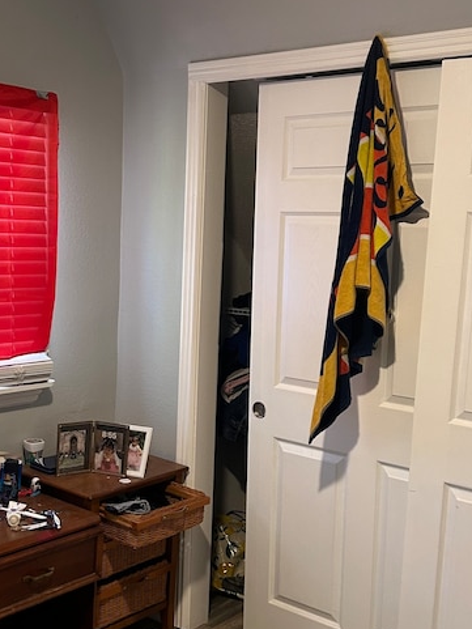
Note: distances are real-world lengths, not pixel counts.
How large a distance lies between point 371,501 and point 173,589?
843 millimetres

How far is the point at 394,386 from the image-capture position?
274cm

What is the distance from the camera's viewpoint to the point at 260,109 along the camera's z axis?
9.82 feet

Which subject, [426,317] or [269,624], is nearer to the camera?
[426,317]

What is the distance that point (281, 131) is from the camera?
2934mm

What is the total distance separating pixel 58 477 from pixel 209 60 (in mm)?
1550

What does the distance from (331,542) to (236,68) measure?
64.9 inches

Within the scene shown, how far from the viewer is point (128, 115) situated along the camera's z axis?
330 cm

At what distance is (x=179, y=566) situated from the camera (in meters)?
3.19

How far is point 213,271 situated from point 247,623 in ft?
4.32

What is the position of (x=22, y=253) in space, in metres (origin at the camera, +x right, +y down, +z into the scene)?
(-0.75, -0.22, 2.97)

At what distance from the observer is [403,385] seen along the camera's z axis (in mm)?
2715

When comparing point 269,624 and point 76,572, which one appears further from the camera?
point 269,624

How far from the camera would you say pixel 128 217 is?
333 cm

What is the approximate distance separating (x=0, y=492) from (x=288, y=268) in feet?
4.00

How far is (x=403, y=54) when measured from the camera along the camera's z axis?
2.57 m

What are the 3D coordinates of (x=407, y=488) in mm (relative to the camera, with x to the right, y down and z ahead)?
(541, 552, 2739)

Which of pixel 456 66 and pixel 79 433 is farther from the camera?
pixel 79 433

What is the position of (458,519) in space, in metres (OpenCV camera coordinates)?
(0.65, 0.60, 2.54)

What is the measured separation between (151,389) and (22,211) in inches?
33.5

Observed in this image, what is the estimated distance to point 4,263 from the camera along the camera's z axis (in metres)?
2.91
